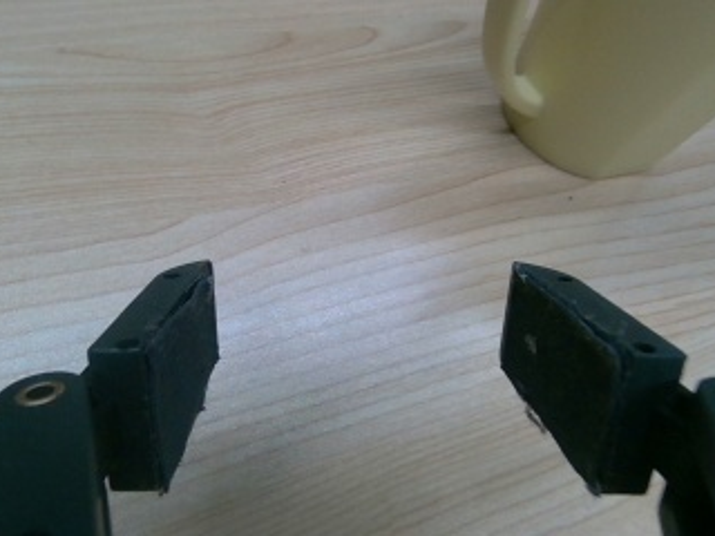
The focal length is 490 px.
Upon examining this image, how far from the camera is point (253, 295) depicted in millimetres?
147

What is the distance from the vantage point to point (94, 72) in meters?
0.18

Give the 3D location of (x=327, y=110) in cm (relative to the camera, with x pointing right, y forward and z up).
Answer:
(-1.3, 19.7, 6.4)

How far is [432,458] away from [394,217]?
0.08 meters

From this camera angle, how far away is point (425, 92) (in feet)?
0.71

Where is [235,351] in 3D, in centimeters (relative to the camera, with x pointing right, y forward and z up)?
(-3.5, 13.7, -2.4)

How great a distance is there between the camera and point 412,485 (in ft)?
0.42

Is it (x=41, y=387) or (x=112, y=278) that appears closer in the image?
(x=41, y=387)

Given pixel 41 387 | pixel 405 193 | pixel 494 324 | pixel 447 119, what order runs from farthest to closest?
pixel 447 119, pixel 405 193, pixel 494 324, pixel 41 387

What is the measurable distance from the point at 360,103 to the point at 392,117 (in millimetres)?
14

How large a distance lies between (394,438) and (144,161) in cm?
12.4

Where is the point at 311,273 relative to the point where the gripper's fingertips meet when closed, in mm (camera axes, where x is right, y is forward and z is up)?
(-15, 43, 5)

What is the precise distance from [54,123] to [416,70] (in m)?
0.15

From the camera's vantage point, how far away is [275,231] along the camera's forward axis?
161mm

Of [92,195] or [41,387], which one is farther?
[92,195]

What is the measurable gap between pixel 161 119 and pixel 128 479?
0.14 m

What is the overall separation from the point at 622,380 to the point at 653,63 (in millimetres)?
133

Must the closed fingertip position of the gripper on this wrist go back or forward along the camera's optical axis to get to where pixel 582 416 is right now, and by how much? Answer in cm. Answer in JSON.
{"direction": "back", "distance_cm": 3.4}

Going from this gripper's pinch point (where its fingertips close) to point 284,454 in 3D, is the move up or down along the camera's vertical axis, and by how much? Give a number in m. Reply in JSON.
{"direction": "down", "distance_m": 0.042}

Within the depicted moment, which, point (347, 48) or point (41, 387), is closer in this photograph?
point (41, 387)

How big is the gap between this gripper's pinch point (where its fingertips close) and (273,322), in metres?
0.04

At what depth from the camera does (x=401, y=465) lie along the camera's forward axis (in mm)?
131

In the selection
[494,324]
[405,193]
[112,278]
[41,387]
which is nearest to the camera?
[41,387]

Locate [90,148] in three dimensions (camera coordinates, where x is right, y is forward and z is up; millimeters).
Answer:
(-94, 162, 42)

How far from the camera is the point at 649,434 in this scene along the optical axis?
73mm

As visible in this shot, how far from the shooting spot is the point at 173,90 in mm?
185

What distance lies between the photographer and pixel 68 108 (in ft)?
0.56
